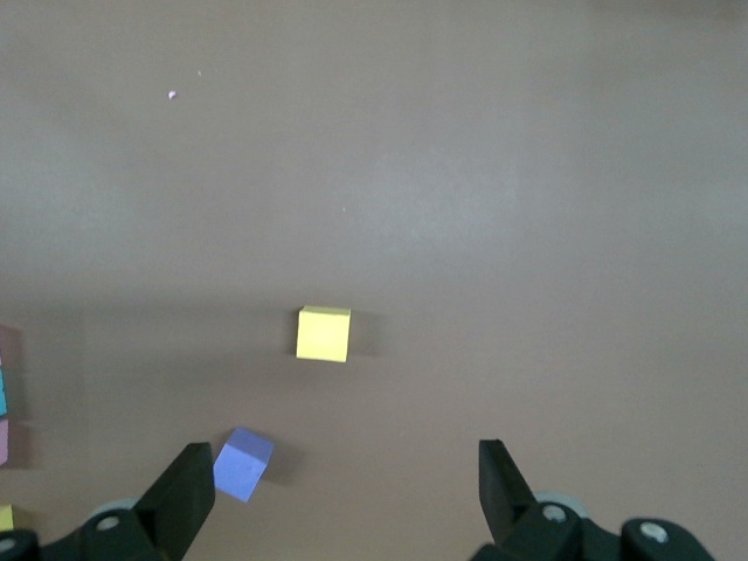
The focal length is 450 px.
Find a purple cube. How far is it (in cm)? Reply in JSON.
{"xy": [242, 461], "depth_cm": 57.8}
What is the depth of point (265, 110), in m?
0.597
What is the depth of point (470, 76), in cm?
60.2
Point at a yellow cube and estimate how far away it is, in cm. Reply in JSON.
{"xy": [323, 326], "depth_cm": 56.9}
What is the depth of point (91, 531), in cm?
10.0
